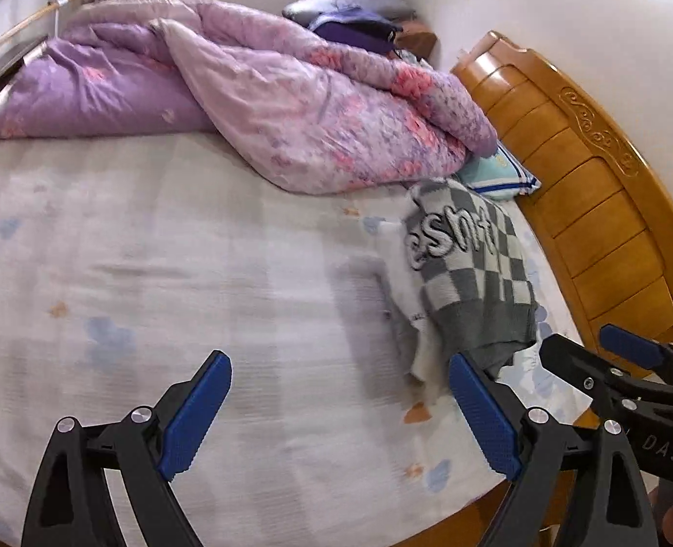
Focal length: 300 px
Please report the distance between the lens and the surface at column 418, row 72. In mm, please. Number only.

670

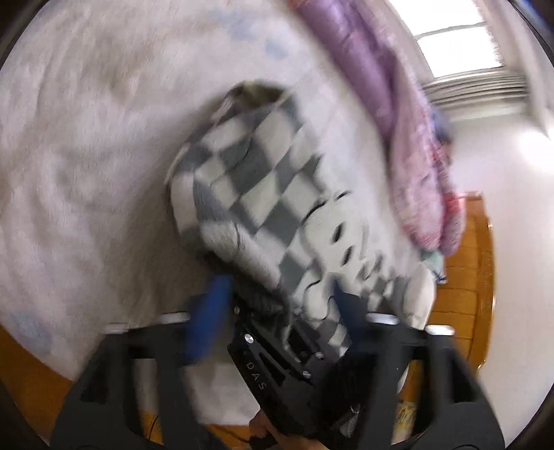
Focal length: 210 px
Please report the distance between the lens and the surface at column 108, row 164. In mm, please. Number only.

188

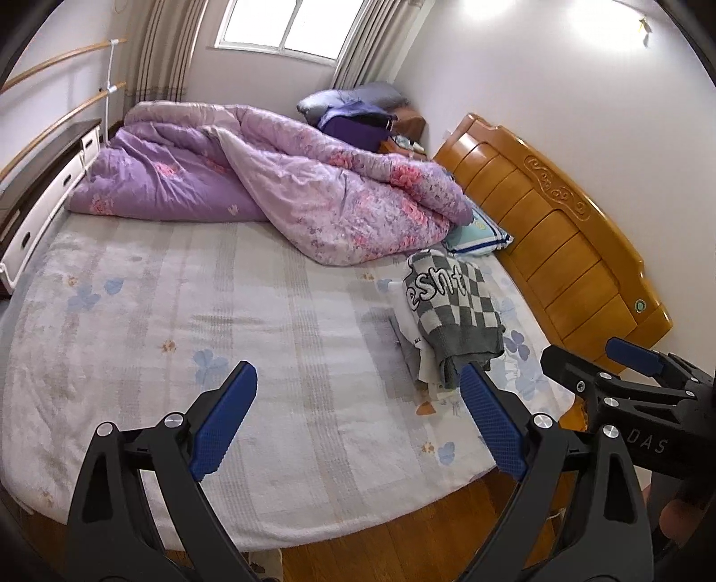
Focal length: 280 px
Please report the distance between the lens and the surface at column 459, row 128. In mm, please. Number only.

1619

